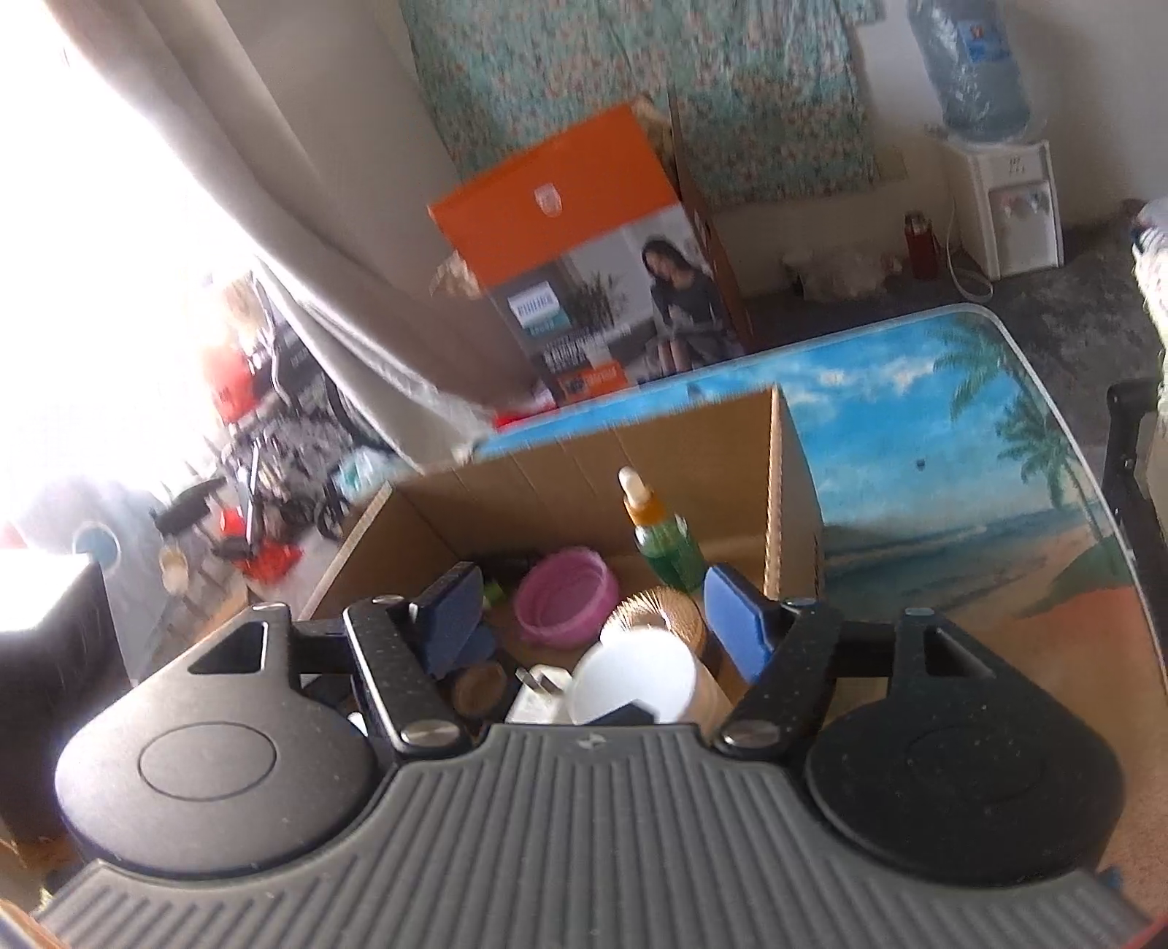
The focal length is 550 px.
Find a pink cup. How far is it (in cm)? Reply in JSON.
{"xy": [566, 596], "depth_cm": 39.4}
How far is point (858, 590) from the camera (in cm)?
29.2
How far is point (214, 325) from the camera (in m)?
2.027
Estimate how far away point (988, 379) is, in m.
0.351
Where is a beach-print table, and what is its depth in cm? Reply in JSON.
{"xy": [950, 453], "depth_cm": 32.5}
